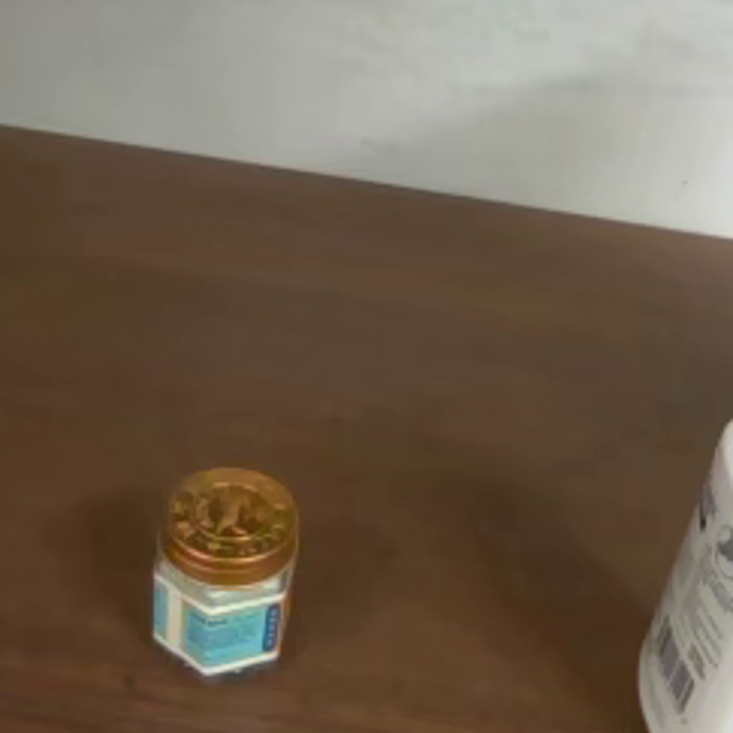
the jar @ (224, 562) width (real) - 37mm
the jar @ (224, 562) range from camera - 268mm
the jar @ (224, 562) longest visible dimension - 60mm
